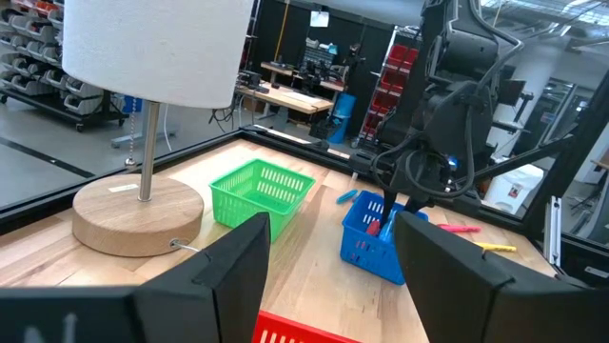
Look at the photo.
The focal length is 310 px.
the move, not forward, that aims the claw at the white lamp shade? In millimetres, please.
Shift it 142 millimetres to the left and 67 millimetres up.
Give me the depth of the white lamp shade. In millimetres, please.
The white lamp shade sits about 261 millimetres away.
